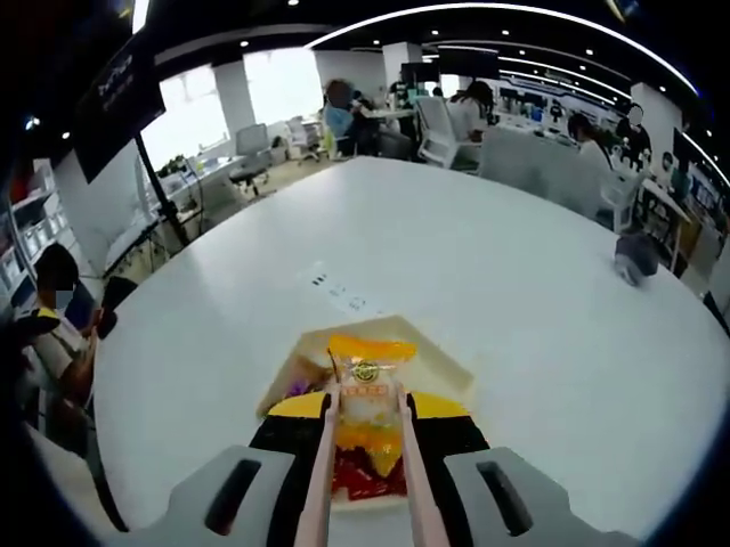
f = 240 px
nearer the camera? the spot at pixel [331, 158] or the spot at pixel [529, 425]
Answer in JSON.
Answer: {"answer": "spot at pixel [529, 425]"}
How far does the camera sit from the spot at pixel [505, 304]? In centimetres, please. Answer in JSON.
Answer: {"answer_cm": 30.3}
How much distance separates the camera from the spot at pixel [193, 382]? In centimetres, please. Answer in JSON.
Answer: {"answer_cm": 25.9}
